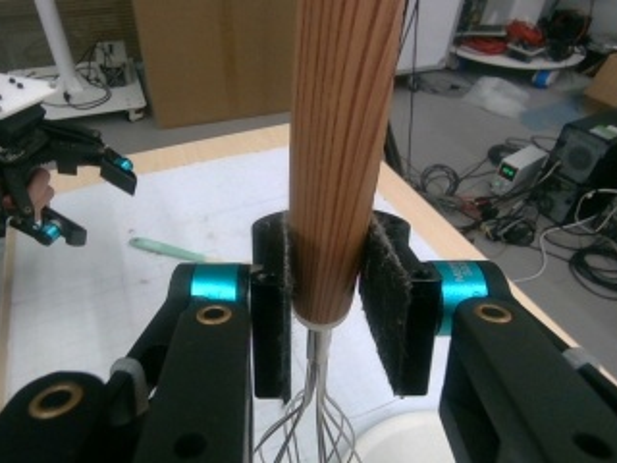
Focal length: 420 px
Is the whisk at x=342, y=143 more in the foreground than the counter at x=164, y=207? yes
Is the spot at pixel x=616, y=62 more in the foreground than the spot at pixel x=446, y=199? no
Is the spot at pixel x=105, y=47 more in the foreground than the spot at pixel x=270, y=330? no
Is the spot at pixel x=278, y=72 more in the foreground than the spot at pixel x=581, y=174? no
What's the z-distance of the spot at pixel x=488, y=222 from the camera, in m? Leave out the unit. 1.61
